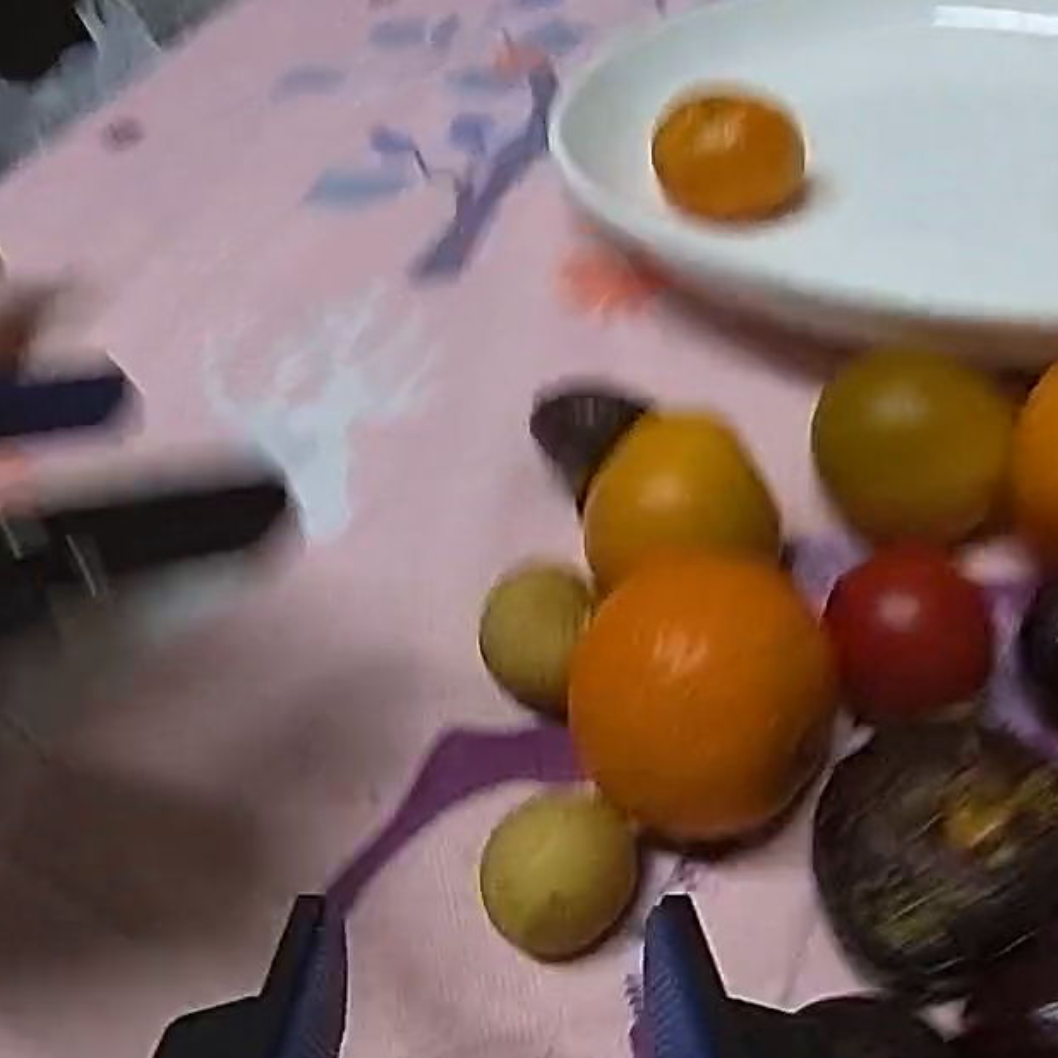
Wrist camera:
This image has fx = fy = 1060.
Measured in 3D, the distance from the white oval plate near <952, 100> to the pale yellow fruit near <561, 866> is 0.299 m.
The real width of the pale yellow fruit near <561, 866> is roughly 0.026 m.
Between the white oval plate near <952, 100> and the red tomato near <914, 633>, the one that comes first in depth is the red tomato.
